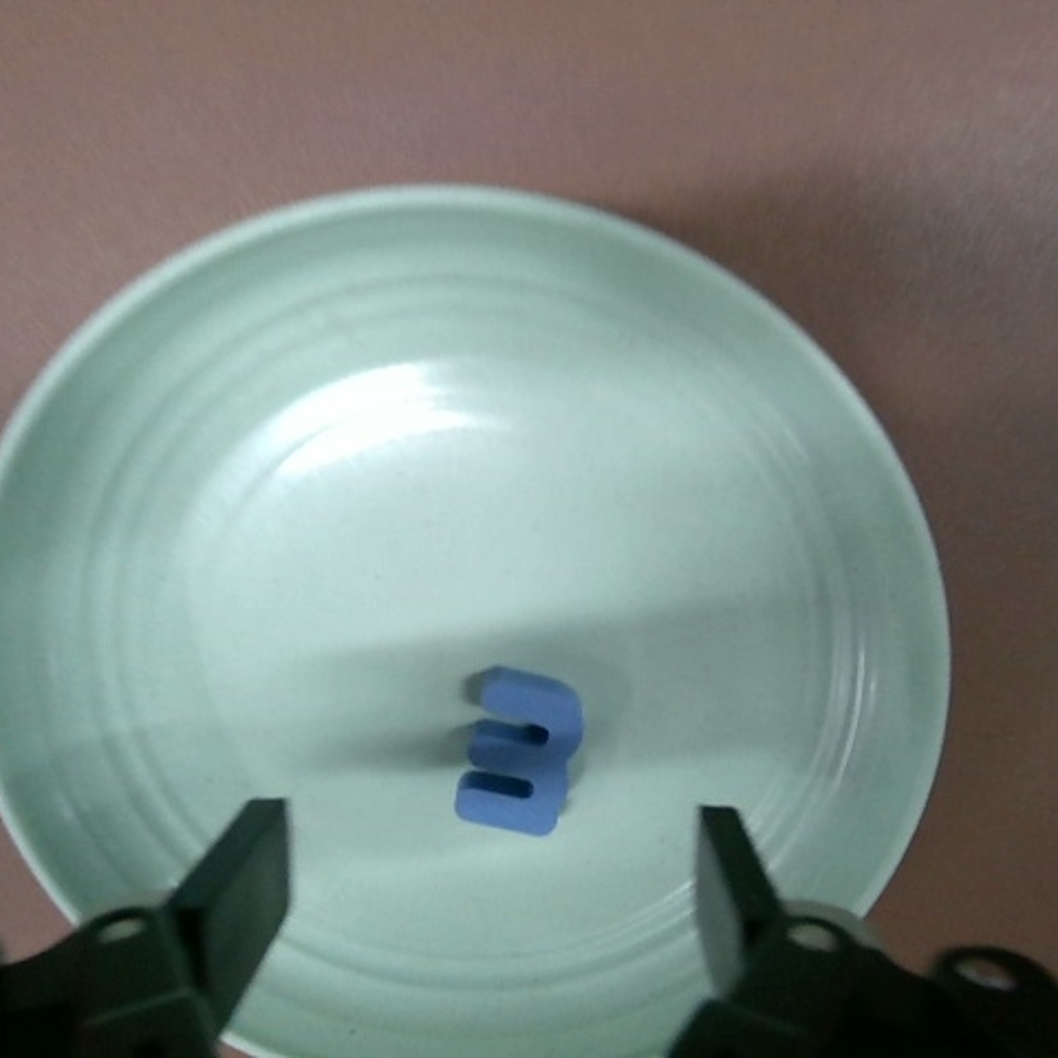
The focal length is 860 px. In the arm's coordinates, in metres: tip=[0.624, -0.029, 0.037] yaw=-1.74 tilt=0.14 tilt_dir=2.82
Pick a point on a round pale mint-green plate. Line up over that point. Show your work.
Round pale mint-green plate: pixel (404, 439)
Spot straight below the gripper: (504, 781)
Gap right in the picture ≈ -0.019 m
Gap up in the picture ≈ 0.077 m
Picture right, in the arm's axes = (cos(yaw), sin(yaw)) = (cos(-1.74), sin(-1.74)) = (-0.168, -0.986)
Picture up, in the arm's axes = (-sin(yaw), cos(yaw)) = (0.986, -0.168)
Move = gap right × picture right + gap up × picture up = -0.019 × (-0.168, -0.986) + 0.077 × (0.986, -0.168) = (0.079, 0.006) m
Goal = tip + move = (0.624, -0.029) + (0.079, 0.006) = (0.703, -0.023) m
Length of the move = √(0.079² + 0.006²) = 0.079 m
Lined up before moving (within 0.02 m)? 0.079 ≥ 0.02, so no
